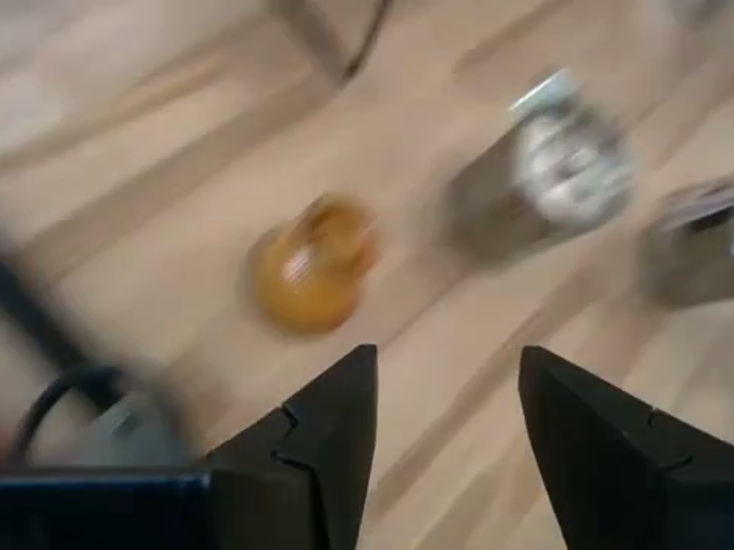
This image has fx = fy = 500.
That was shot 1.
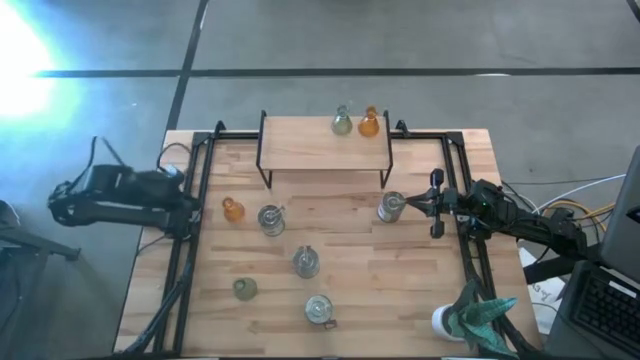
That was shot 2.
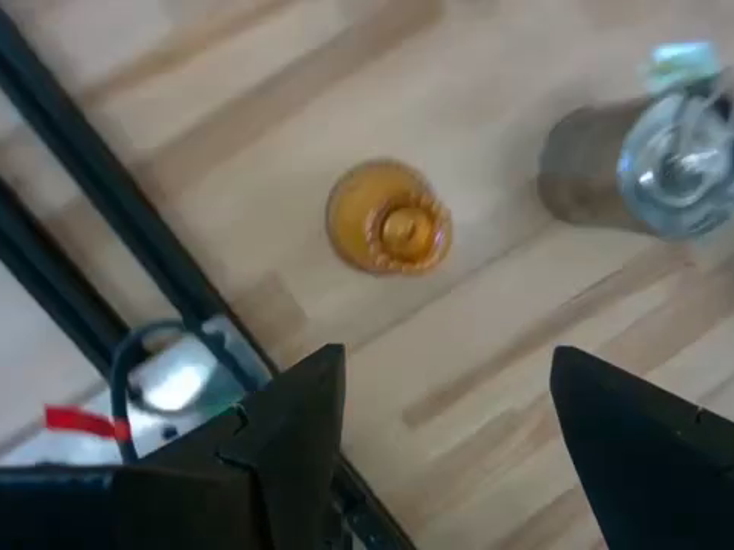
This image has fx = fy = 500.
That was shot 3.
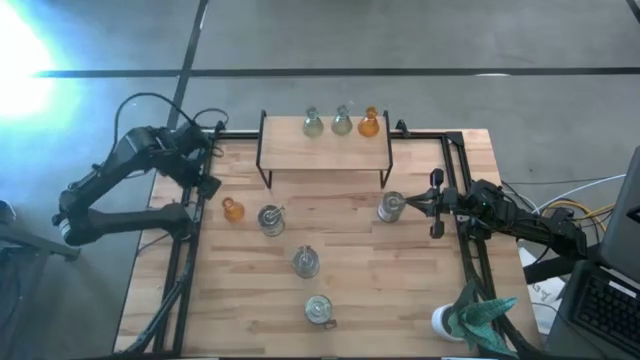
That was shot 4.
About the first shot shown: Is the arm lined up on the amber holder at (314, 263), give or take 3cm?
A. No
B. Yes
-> A
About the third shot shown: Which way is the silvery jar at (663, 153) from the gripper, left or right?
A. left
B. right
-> B
